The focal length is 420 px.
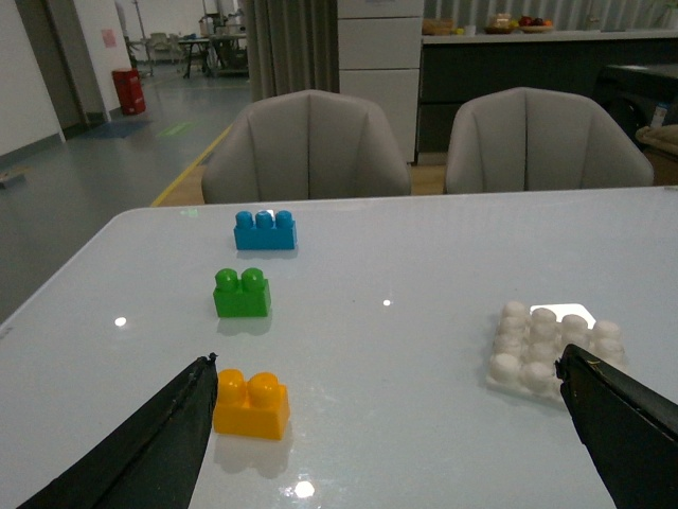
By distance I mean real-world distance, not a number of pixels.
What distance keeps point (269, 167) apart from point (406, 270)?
57.3 centimetres

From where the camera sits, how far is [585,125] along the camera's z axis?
0.985m

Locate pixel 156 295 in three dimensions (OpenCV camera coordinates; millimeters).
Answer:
(-259, 49, 598)

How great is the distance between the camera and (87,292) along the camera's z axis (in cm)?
61.7

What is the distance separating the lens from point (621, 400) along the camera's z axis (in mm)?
80

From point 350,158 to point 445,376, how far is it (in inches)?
27.88

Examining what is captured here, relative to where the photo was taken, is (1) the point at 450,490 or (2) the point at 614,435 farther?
(1) the point at 450,490

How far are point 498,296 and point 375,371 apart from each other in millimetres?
221

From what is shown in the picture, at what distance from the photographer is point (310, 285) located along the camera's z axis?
604 millimetres

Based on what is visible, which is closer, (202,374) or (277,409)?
(202,374)

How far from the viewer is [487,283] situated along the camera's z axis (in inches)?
23.52

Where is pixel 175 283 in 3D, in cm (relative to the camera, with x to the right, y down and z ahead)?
(-24.2, 3.3, 62.4)

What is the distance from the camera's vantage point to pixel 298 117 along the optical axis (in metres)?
1.045

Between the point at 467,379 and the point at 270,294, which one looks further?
the point at 270,294

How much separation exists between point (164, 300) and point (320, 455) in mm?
333

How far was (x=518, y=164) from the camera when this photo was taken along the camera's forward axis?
104.1cm

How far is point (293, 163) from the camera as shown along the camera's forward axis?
1070 mm
